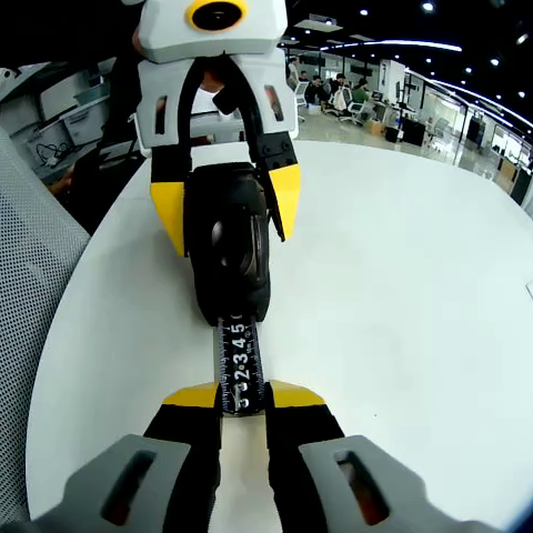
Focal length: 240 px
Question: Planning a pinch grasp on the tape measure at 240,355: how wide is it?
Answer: Around 2.1 cm.

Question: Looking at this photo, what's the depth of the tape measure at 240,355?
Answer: Around 12.1 cm.

